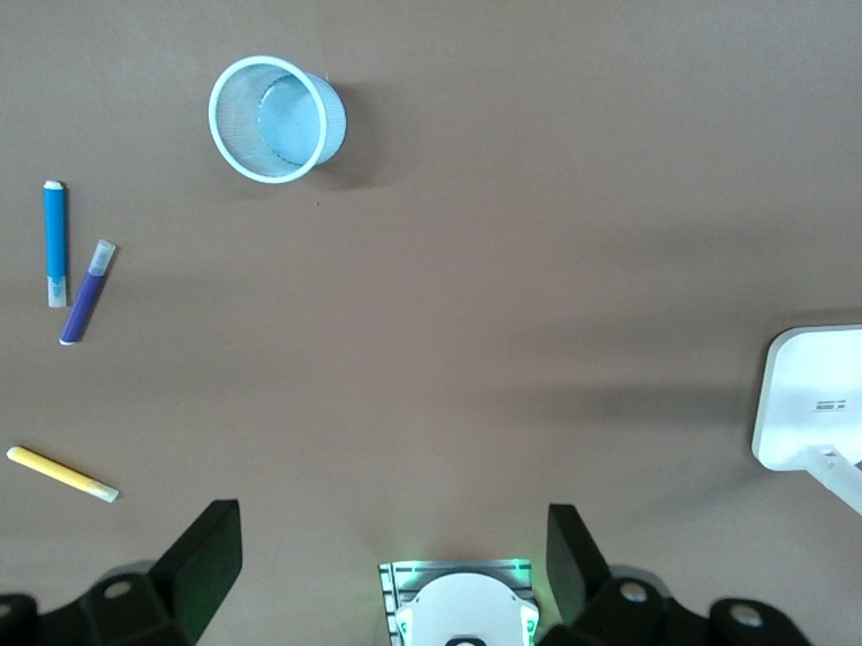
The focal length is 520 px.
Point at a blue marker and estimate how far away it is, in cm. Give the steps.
Location: (54, 242)
Endpoints: (53, 180), (59, 307)
Span in pixels = sqrt((59 - 53)**2 + (307 - 180)**2) = 127 px
True span ~ 13.4 cm
Distance from the camera = focal length * true span / span in pixels = 520 * 13.4 / 127 = 54.9 cm
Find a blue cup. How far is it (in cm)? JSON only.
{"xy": [272, 120], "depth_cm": 47.7}
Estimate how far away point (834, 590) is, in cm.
66.2
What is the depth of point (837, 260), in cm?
50.8
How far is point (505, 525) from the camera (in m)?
0.65
